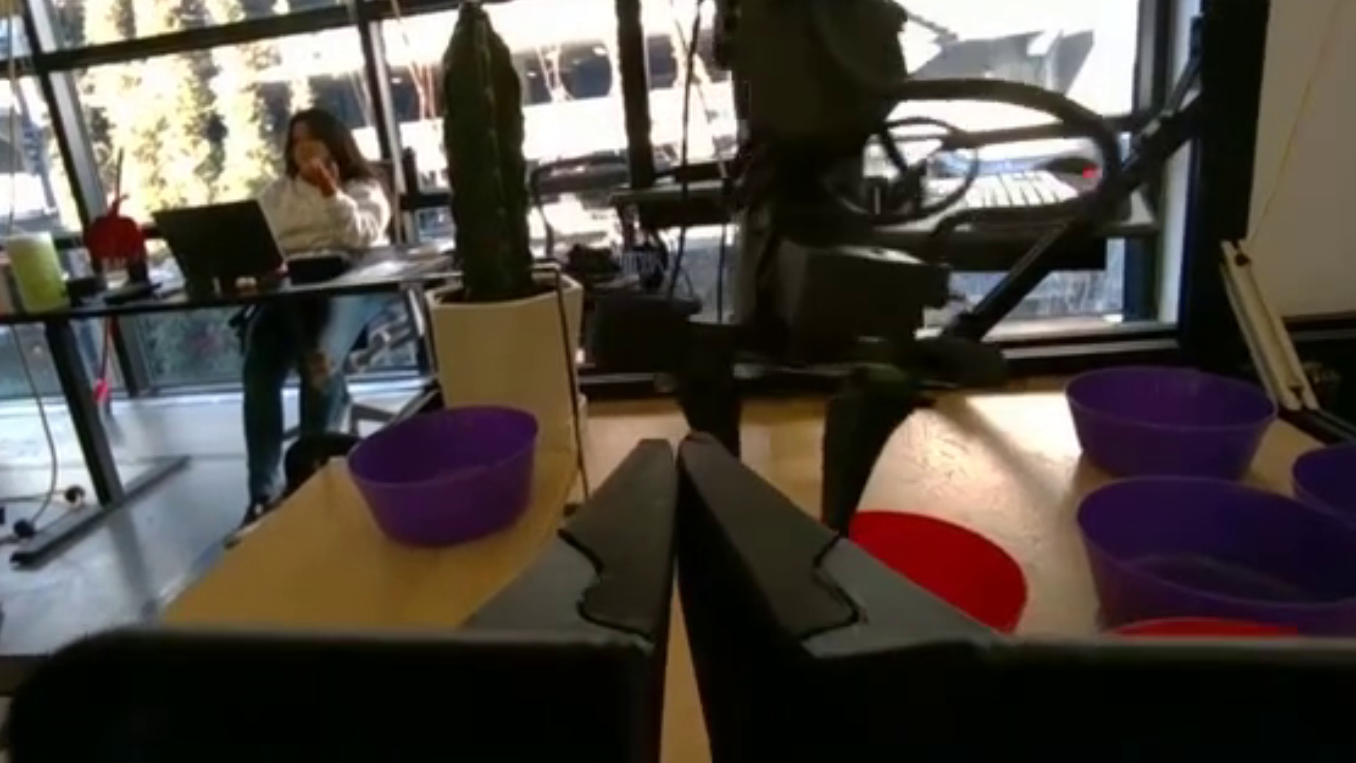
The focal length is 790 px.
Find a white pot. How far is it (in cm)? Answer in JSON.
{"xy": [506, 347], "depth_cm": 63.3}
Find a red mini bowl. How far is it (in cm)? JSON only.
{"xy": [949, 559], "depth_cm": 39.3}
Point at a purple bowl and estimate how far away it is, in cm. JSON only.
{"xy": [1193, 435], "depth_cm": 49.5}
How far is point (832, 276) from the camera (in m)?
0.31
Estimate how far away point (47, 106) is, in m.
3.38
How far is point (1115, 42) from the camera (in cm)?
289.6
